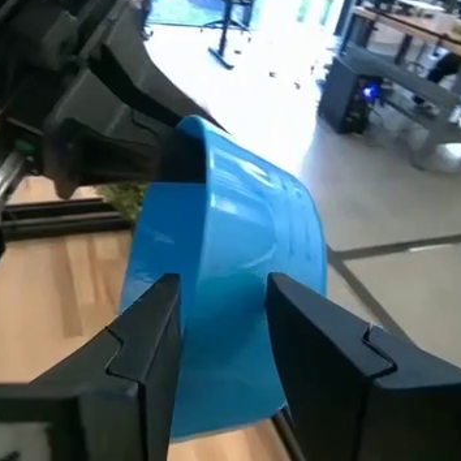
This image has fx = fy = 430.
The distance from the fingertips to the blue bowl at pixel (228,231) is 0.02 metres.
